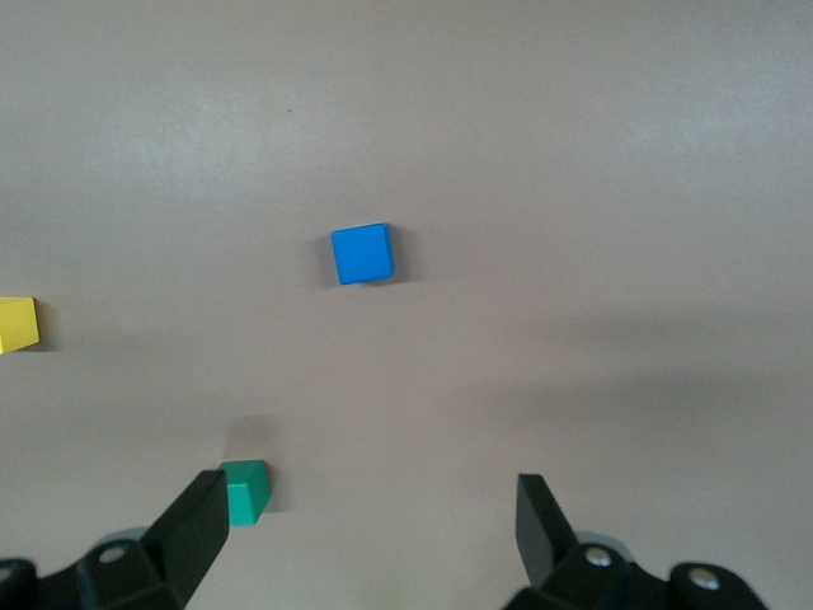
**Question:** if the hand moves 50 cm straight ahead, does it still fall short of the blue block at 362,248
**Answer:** Nope.

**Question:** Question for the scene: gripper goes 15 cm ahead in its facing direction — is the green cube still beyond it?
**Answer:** Yep.

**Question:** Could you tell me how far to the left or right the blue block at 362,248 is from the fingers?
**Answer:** Close to 2.9 cm left.

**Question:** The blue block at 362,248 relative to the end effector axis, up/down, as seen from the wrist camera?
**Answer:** Around 7.9 cm up, I think.

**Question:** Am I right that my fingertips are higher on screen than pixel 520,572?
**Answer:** Yep.

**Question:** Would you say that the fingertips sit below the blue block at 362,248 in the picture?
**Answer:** Yep.

